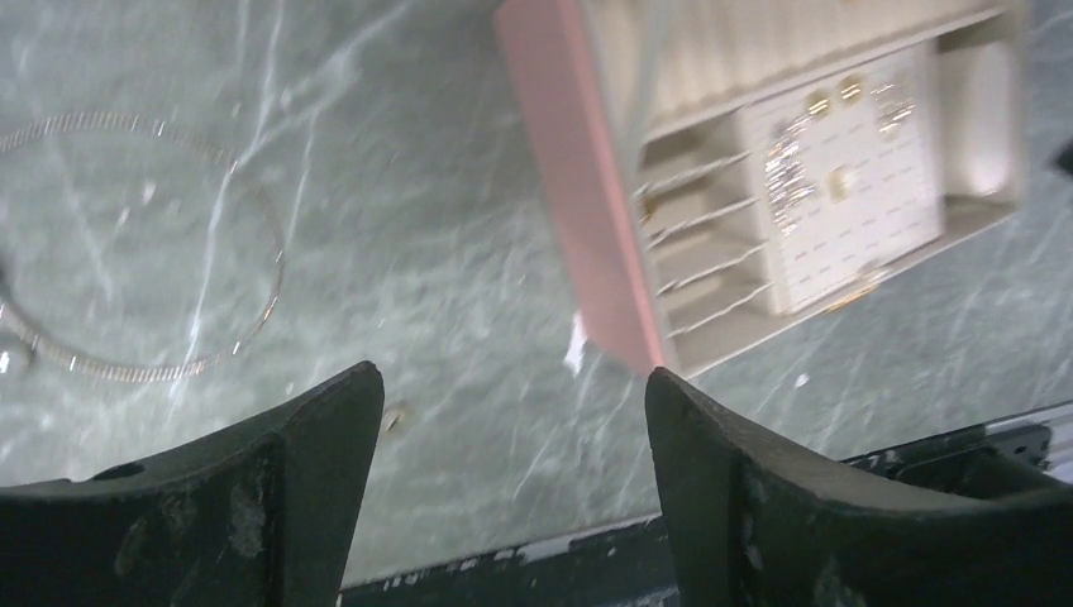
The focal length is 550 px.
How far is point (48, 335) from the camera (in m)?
0.221
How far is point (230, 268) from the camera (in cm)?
23.8
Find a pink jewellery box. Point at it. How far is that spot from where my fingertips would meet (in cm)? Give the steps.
Where the fingertips would meet: at (512, 371), depth ≈ 14.9 cm
Pink jewellery box: at (776, 138), depth ≈ 23.1 cm
Ahead = object depth - fingertip depth = 23.1 - 14.9 = 8.2 cm
Right of the fingertips ≈ 10.9 cm
Down from the fingertips ≈ -8.9 cm
Total distance = √(ahead² + right² + down²) = √(8.2² + 10.9² + (-8.9)²) = 16.3 cm
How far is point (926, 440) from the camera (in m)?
0.445
